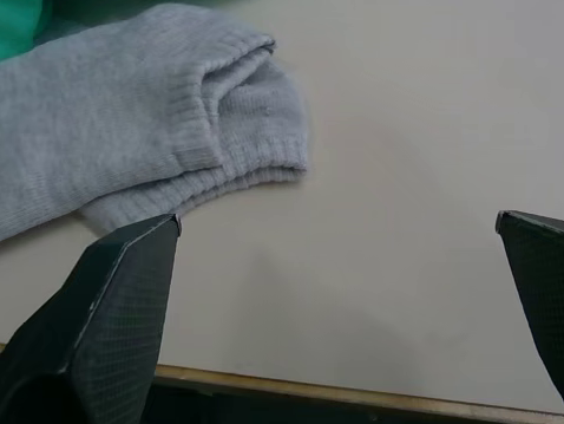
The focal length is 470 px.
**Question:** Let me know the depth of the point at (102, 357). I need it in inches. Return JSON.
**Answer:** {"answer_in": 2.5}

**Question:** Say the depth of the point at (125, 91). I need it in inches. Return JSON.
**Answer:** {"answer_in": 6.1}

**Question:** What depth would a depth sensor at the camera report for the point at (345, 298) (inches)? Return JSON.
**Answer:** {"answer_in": 5.3}

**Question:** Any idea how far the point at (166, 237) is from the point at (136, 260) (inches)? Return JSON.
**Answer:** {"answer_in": 0.8}

